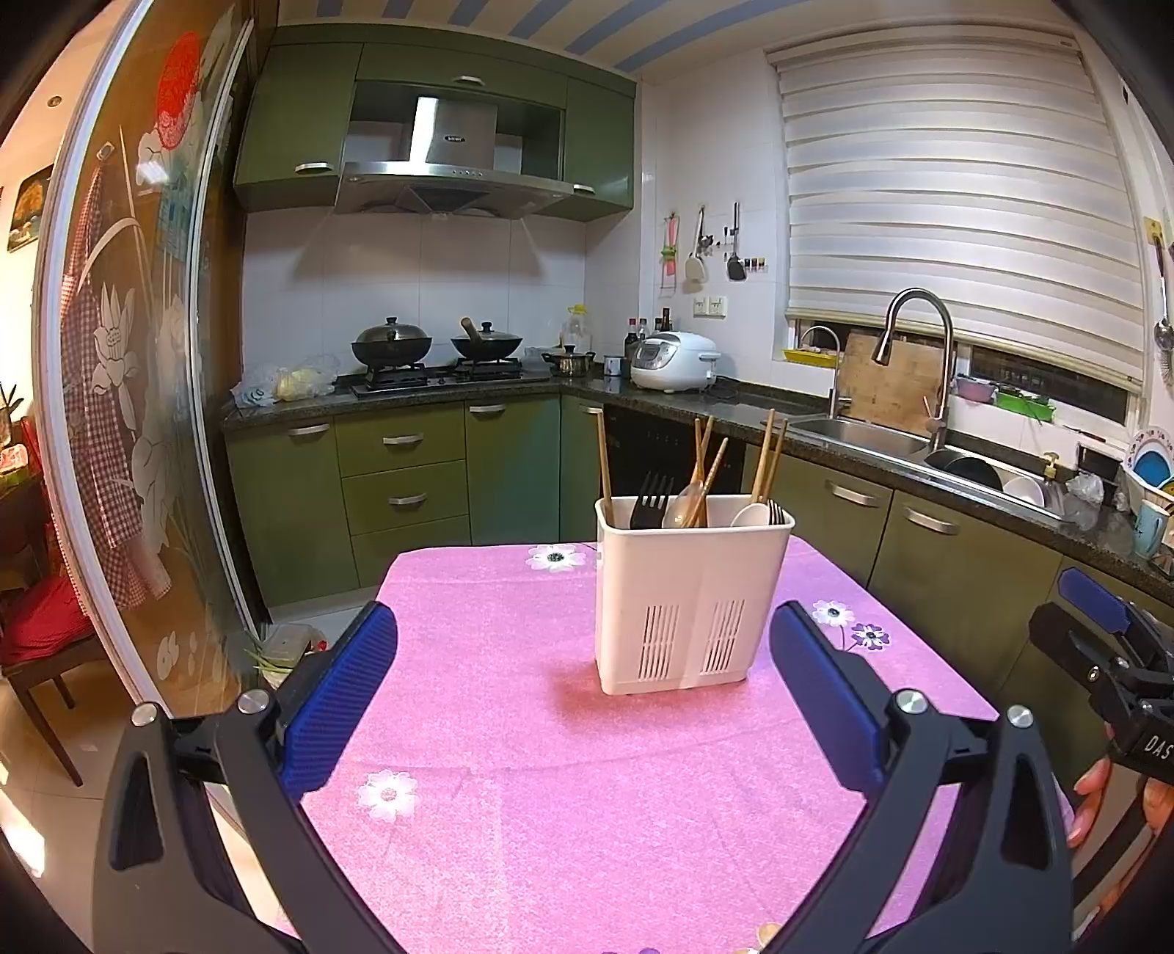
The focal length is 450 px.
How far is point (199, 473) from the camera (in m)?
0.907
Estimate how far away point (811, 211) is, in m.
1.306
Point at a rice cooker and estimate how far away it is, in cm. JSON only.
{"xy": [670, 362], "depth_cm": 146.7}
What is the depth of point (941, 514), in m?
0.656
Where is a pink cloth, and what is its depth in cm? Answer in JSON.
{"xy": [580, 820], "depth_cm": 23.1}
